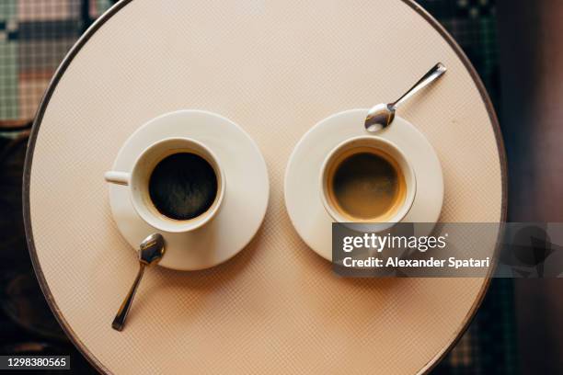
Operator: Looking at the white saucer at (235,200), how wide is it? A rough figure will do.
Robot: Side to side, the width of the white saucer at (235,200) is about 15 cm.
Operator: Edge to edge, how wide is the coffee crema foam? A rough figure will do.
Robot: The coffee crema foam is approximately 7 cm in width.
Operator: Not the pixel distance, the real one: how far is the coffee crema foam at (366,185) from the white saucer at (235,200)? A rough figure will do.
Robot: The distance from the coffee crema foam at (366,185) to the white saucer at (235,200) is 12 cm.
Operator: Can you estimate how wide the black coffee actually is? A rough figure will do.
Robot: The real-world width of the black coffee is close to 6 cm.
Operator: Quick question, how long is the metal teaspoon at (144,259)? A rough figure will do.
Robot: Tip to tip, the metal teaspoon at (144,259) measures about 10 cm.
